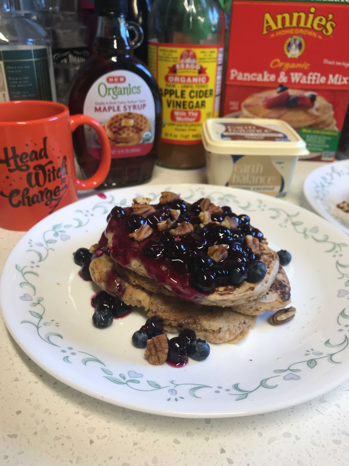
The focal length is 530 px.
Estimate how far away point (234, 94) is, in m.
0.619
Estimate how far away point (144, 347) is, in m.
0.354
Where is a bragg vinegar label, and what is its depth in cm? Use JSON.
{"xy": [186, 87], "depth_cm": 56.2}
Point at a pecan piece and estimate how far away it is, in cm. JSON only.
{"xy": [157, 349], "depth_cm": 34.3}
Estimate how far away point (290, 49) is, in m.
0.593
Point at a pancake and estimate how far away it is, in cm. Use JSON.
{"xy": [189, 311], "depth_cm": 37.2}
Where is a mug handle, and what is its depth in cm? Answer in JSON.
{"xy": [104, 152], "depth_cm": 49.7}
